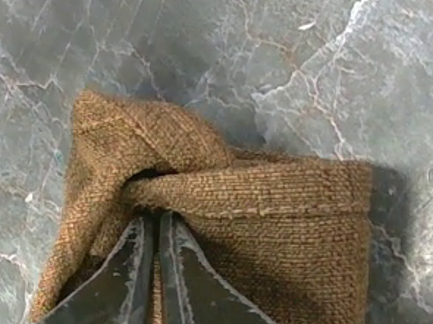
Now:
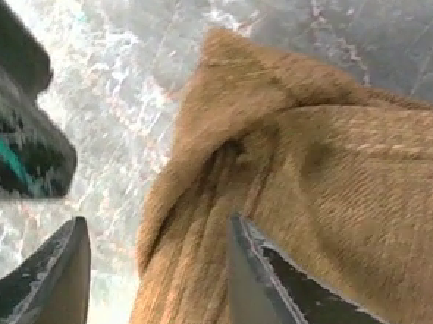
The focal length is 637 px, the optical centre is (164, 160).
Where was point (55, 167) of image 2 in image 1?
moved
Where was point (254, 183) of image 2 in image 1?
out of view
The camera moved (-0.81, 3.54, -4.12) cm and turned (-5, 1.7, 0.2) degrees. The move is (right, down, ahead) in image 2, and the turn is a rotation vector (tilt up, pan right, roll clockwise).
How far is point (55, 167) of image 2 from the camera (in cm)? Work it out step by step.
In image 1: it moved, so can't triangulate
Estimated depth ≈ 13.2 cm
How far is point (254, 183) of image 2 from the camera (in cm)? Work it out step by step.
In image 1: out of view, so can't triangulate
Estimated depth ≈ 17.3 cm
